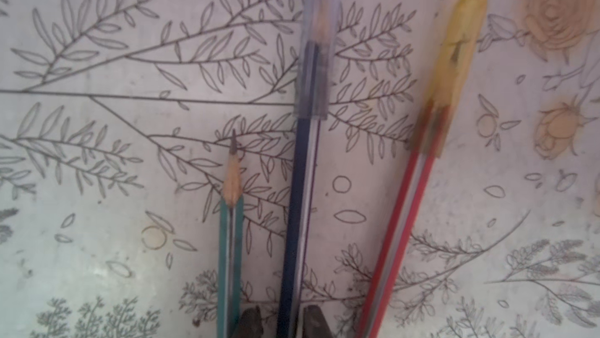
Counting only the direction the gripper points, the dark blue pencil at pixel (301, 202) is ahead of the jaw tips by fourteen millimetres.
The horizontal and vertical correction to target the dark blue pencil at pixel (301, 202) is six millimetres right and thirty-eight millimetres up.
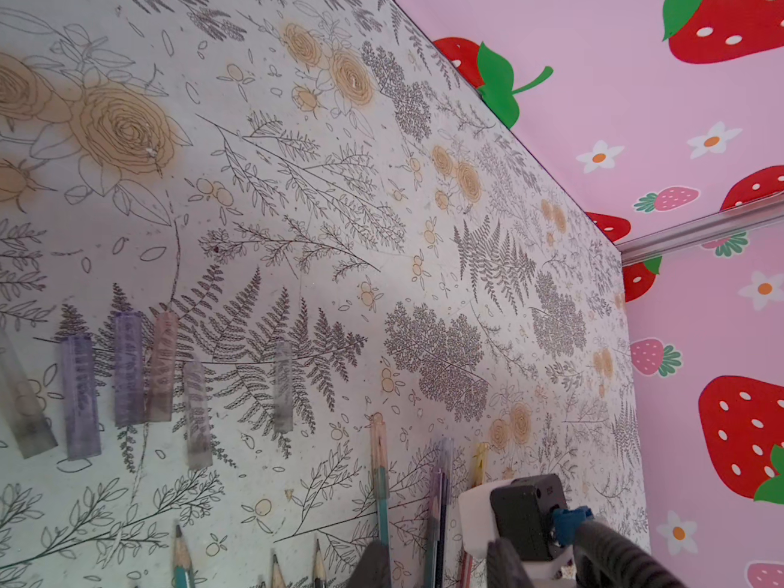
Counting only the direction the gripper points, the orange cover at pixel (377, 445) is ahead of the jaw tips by one hundred forty-three millimetres.
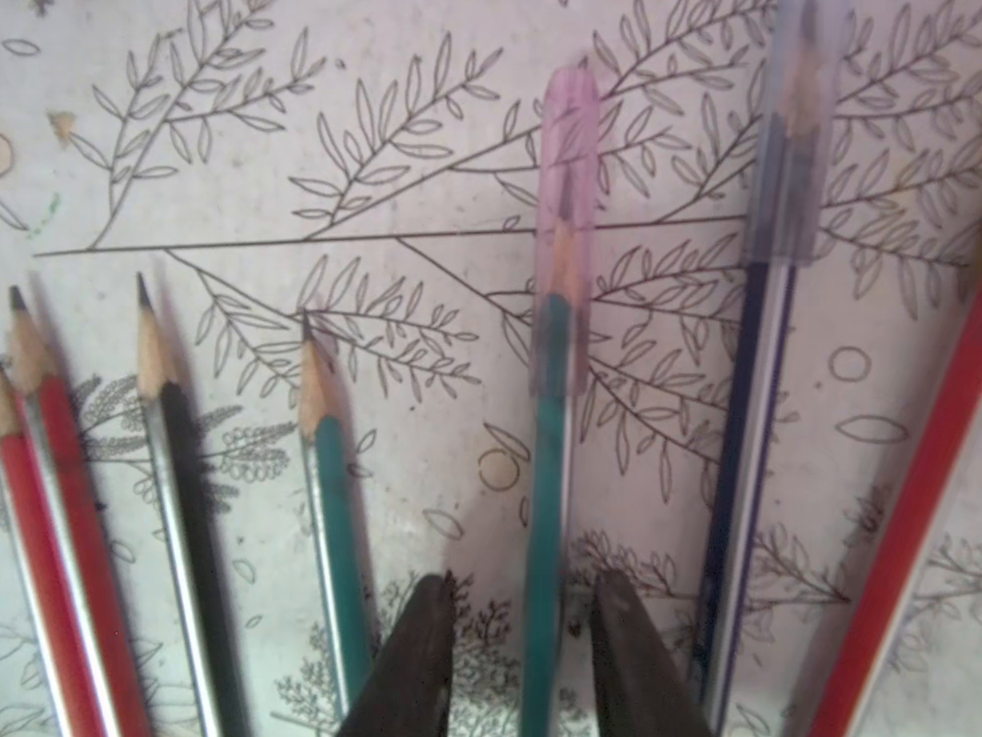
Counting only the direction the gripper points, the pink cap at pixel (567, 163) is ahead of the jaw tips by twenty-nine millimetres.
